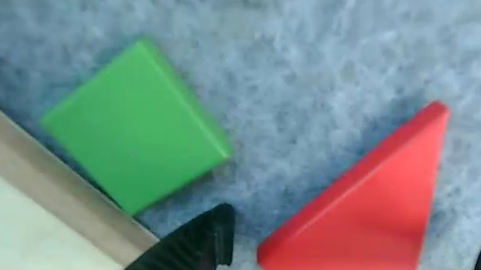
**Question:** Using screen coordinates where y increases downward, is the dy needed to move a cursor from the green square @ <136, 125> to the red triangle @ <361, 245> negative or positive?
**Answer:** Positive.

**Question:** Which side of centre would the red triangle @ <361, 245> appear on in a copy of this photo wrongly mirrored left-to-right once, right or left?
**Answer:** Left.

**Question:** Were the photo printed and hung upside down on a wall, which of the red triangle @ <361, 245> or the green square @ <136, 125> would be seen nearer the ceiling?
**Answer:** The red triangle.

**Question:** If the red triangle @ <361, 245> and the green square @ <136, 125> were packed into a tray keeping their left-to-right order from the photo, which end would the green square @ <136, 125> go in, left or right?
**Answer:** Left.

